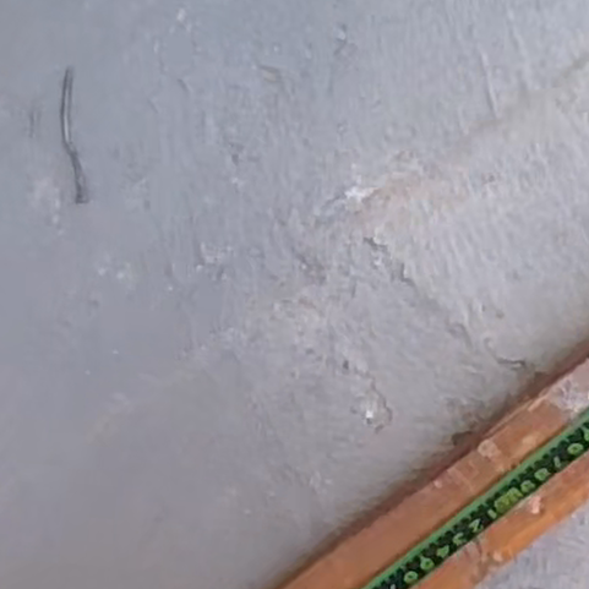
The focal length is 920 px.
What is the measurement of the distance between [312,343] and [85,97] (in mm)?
190

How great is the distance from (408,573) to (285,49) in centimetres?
28.9

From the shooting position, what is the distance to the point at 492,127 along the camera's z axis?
0.503m

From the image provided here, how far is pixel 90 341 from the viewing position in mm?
517

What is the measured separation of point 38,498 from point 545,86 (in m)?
0.357

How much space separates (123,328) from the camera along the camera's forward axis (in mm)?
516

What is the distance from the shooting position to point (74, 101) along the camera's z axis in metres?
0.529

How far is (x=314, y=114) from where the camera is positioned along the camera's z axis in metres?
0.516

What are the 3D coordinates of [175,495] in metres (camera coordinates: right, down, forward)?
(-0.065, 0.111, 0.495)

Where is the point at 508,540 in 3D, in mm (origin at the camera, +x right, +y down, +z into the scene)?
(106, 122, 443)

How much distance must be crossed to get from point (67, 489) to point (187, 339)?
108mm

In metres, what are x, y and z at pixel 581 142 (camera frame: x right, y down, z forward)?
(0.152, -0.079, 0.497)

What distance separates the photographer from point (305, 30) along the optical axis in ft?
1.708

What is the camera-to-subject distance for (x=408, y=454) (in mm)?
489

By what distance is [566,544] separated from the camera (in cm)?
47.7

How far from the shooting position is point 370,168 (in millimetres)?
507
